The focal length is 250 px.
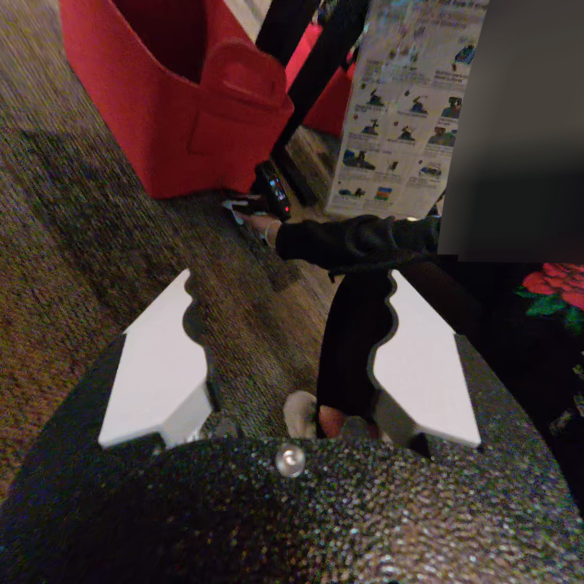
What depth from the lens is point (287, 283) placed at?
70.3 cm

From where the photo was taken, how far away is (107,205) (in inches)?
19.57

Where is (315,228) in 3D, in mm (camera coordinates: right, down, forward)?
(44, -120, 468)

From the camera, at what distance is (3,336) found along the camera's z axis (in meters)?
0.34

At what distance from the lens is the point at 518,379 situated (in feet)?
0.68

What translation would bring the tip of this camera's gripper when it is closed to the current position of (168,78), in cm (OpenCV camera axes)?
(-18.8, -31.0, 22.0)

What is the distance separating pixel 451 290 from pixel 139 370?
1.002 ft

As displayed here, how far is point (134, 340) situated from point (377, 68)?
0.63 meters

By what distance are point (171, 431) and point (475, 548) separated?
0.06 m

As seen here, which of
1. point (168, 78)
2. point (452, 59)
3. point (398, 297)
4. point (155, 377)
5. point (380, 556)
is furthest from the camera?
point (452, 59)

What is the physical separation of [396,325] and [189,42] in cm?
92.5

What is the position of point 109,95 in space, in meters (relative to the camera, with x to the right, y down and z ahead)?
(-0.364, -0.392, 0.488)

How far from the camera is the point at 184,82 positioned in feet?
1.26

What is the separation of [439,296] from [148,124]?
538 mm

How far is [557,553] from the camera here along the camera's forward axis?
0.04 metres

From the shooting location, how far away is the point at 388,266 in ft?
1.06

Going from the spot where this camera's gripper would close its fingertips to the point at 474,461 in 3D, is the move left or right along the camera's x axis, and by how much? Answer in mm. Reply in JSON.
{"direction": "right", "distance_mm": 40}

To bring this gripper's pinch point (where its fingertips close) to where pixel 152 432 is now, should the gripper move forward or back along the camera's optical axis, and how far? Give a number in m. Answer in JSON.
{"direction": "back", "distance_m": 0.094}

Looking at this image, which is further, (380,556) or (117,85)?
(117,85)

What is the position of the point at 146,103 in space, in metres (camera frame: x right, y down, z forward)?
(-0.244, -0.316, 0.410)

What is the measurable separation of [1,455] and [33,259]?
0.28 m

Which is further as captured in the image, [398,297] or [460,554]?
[398,297]

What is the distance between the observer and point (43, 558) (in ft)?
0.14

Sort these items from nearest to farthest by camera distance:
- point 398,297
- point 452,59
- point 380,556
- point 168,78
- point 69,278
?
point 380,556 → point 398,297 → point 168,78 → point 69,278 → point 452,59

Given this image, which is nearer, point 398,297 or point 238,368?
point 398,297

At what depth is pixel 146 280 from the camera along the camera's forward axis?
480mm

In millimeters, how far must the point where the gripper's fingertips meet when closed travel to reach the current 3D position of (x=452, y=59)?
578
